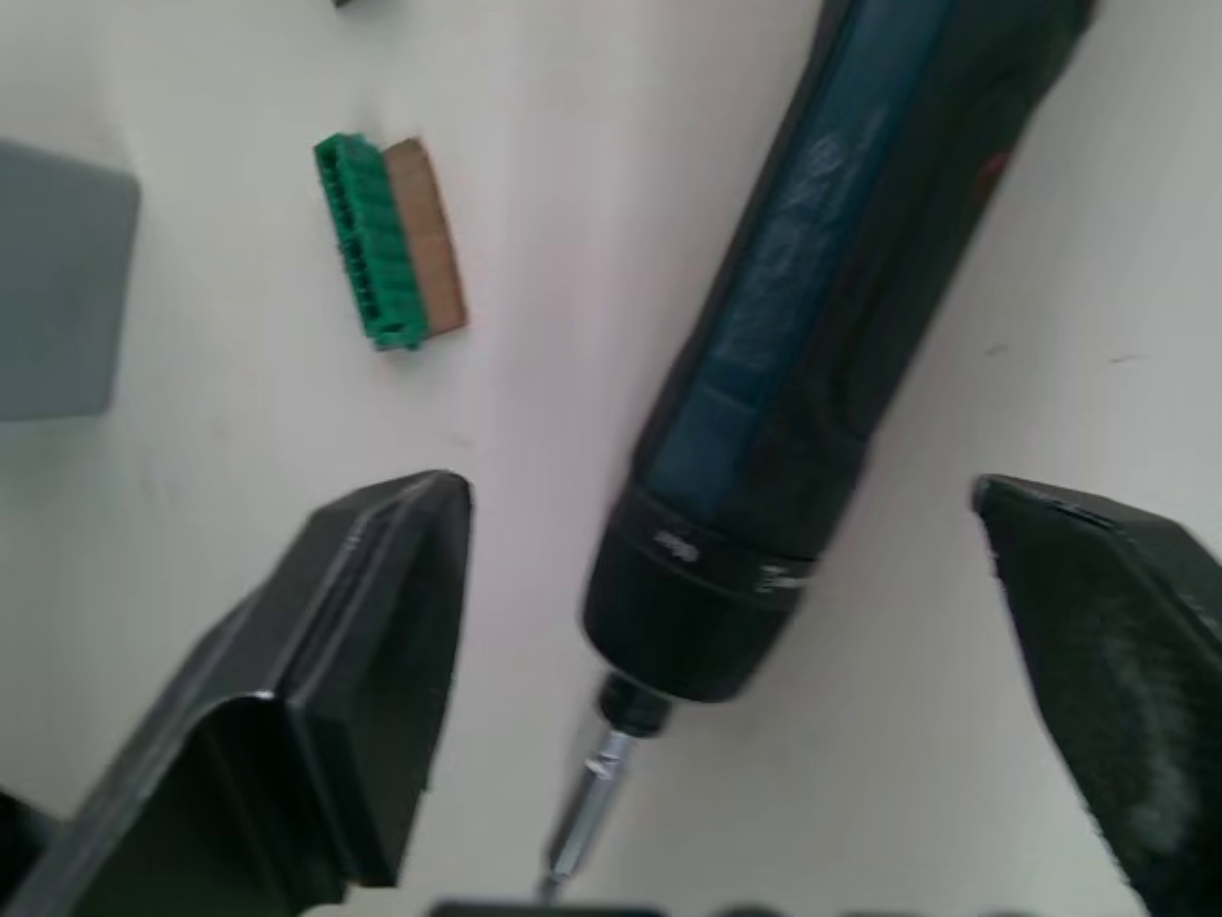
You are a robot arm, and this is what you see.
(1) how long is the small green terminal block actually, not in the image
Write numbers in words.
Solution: forty-six millimetres
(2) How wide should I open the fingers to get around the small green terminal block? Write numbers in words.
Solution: fourteen millimetres
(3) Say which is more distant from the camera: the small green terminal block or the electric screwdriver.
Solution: the small green terminal block
